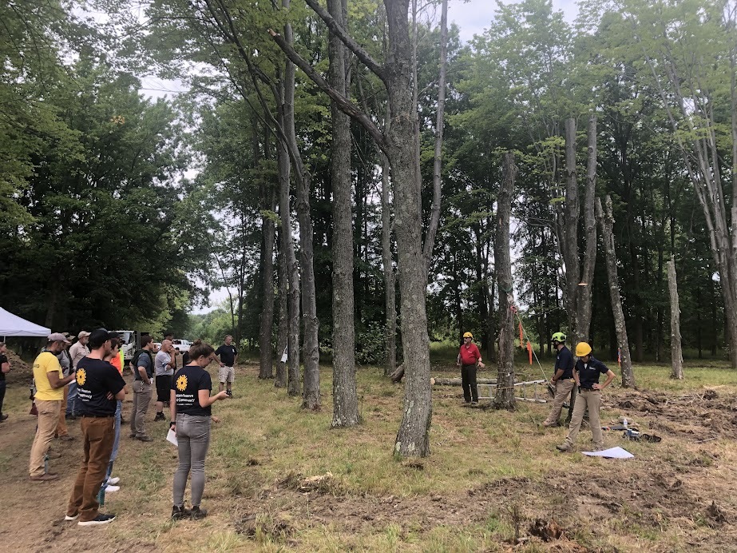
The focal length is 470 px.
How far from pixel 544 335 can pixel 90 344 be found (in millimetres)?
30556

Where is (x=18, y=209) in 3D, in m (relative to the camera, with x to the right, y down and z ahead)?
(-12.06, -2.30, 16.17)

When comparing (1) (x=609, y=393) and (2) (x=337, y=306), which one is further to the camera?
(1) (x=609, y=393)

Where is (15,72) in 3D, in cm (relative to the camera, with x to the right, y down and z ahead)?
(-854, -494, 1135)

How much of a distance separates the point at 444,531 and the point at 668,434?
257 inches

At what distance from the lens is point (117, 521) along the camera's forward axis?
4.78 m

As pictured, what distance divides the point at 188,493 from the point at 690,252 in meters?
31.4

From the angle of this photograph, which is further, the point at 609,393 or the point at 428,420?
the point at 609,393

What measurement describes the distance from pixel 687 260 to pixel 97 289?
111ft

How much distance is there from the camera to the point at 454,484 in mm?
5523

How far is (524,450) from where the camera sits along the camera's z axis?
729 cm

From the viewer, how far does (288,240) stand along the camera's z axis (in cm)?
1445

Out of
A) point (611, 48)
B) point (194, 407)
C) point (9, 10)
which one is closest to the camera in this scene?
point (194, 407)

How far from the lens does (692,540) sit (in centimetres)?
398

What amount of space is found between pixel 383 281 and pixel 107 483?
917 inches

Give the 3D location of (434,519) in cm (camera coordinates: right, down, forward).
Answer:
(64, 235, 455)

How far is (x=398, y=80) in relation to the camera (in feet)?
23.0

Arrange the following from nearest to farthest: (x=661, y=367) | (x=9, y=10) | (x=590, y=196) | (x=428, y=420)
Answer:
1. (x=428, y=420)
2. (x=9, y=10)
3. (x=590, y=196)
4. (x=661, y=367)

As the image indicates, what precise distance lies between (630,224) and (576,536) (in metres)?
28.7

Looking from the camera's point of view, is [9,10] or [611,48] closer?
[9,10]

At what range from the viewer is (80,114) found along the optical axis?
2362cm

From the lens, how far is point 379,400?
42.1 feet

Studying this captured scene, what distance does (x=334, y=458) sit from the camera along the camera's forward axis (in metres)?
6.77
